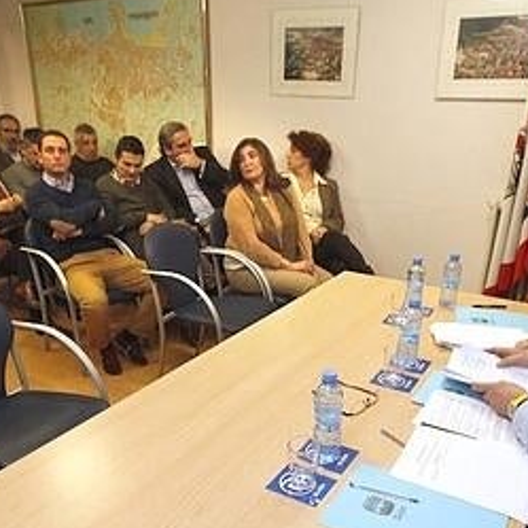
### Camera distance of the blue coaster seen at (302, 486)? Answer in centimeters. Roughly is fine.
123 cm.

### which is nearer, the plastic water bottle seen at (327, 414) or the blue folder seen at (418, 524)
The blue folder.

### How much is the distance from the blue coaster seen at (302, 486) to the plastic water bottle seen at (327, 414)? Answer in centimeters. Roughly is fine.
17 cm.

